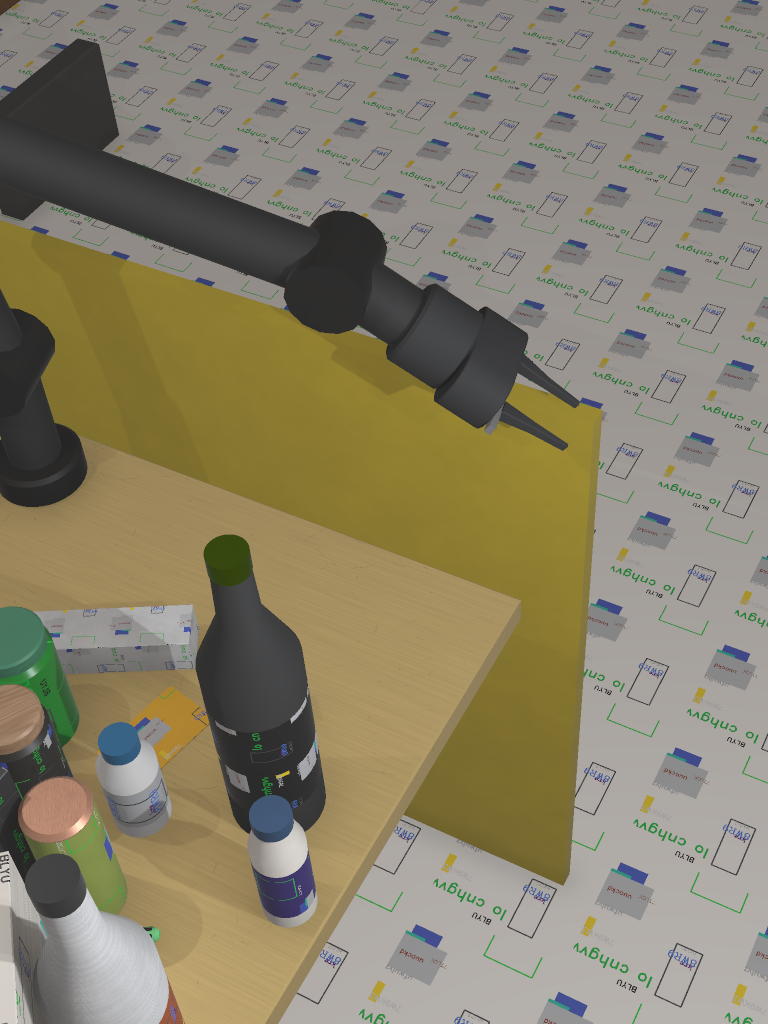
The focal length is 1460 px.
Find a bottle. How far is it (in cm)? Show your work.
Location: (257, 693)
Opposite edges: (202, 693), (306, 676)
Span in the image = sqrt((306 - 202)^2 + (693 - 676)^2) = 105 px
Actual span ≈ 7.3 cm
Depth = focal length * actual span / span in the image = 1460 * 7.3 / 105 = 101.5 cm
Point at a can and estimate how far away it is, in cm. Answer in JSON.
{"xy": [75, 834], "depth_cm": 100.7}
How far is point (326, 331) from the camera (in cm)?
116.9
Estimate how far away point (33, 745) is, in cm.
108.2
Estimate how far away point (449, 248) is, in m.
2.801
